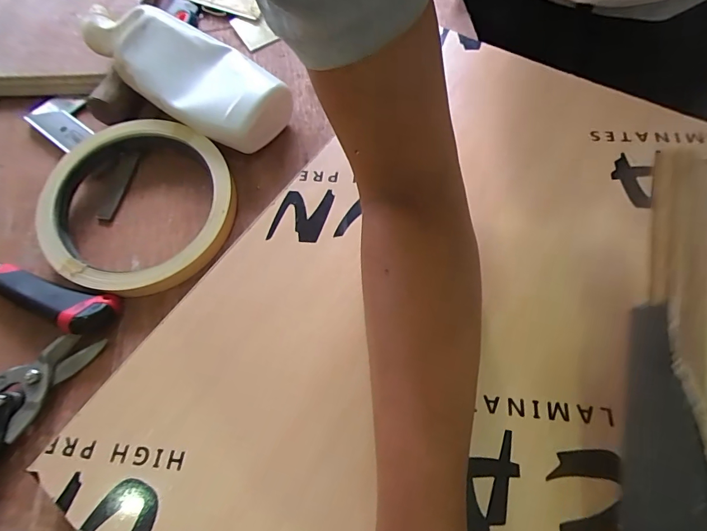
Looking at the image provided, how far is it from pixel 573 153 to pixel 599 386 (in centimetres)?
22.1

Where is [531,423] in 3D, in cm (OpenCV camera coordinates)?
(12.4, 11.0, 28.0)

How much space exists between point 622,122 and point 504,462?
334mm

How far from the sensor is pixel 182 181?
42.1 cm

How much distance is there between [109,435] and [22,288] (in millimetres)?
160

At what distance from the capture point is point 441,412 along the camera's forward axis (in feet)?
0.749

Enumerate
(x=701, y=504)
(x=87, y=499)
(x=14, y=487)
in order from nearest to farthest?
(x=701, y=504) < (x=87, y=499) < (x=14, y=487)

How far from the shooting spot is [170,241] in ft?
1.306

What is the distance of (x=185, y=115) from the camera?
1.336 feet

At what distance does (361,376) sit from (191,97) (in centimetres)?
32.6

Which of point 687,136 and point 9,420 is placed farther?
point 687,136

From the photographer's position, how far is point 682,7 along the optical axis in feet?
1.370

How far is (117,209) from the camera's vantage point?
0.412 metres

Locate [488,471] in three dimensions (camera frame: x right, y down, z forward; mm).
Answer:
(91, 139, 270)

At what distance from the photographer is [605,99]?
0.401 metres

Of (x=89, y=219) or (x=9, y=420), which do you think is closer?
(x=9, y=420)

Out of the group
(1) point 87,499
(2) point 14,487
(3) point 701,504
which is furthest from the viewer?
(2) point 14,487

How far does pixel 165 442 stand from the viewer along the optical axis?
293 millimetres

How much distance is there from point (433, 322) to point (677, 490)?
5.58 inches

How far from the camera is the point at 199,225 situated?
396 millimetres

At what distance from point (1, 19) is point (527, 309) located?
720 mm

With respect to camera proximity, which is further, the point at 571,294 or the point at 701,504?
the point at 571,294

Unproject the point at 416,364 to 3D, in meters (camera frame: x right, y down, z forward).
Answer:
(0.038, 0.059, 0.239)
